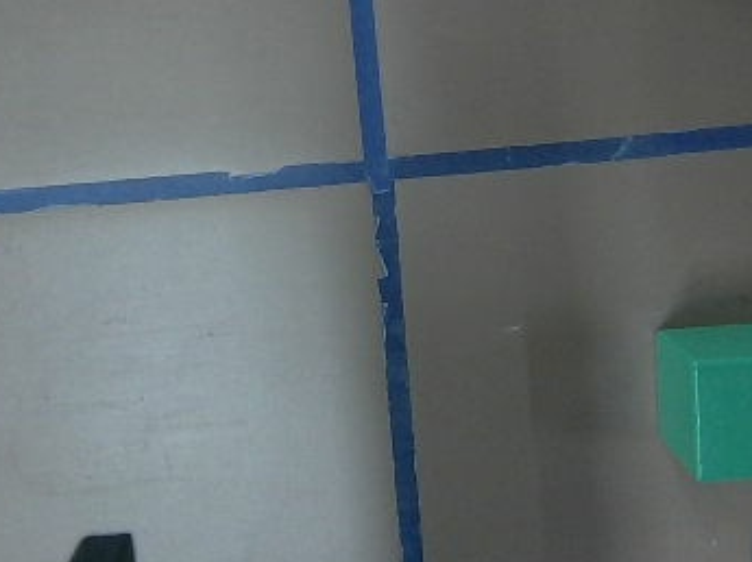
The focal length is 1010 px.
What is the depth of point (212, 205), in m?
0.427
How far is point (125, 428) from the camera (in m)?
0.438
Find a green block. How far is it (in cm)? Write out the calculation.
Location: (737, 386)
Edges: (734, 325), (743, 477)
Span in pixels = √((743 − 734)² + (477 − 325)²) = 152 px
Actual span ≈ 6.3 cm
Distance = focal length × actual span ÷ span in pixels = 1010 × 6.3 ÷ 152 = 41.9 cm
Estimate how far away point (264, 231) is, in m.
0.429
